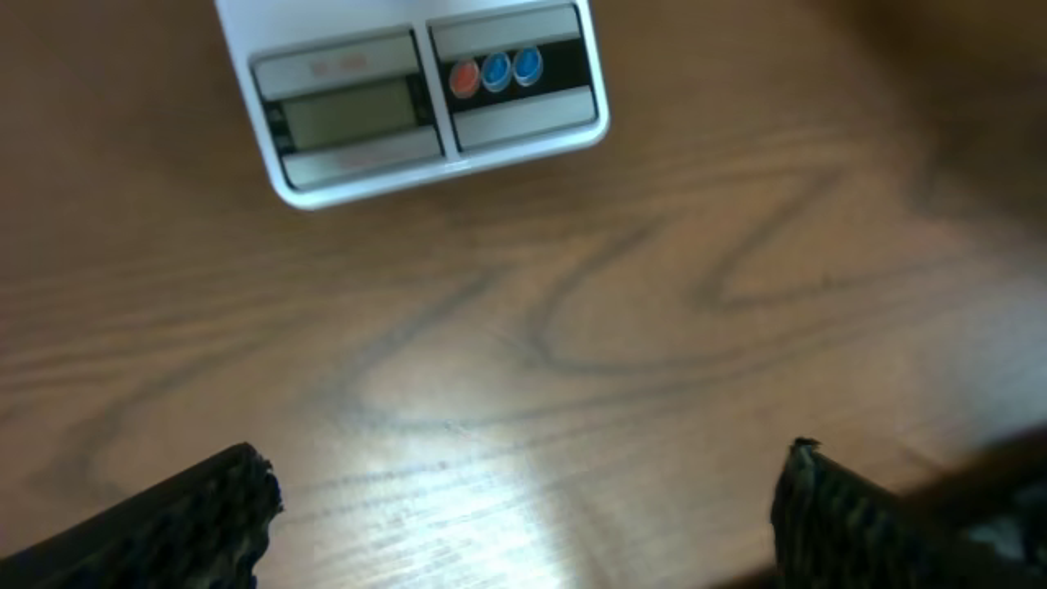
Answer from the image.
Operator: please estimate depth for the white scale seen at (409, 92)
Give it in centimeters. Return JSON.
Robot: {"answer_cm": 22.6}
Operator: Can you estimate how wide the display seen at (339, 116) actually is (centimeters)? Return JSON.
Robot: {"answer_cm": 2.0}
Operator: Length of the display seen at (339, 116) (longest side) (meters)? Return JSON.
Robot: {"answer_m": 0.052}
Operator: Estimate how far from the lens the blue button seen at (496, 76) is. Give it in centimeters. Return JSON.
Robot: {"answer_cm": 23.2}
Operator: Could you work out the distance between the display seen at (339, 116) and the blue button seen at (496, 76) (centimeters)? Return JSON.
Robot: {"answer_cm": 6.9}
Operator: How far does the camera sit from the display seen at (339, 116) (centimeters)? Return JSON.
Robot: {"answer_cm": 22.1}
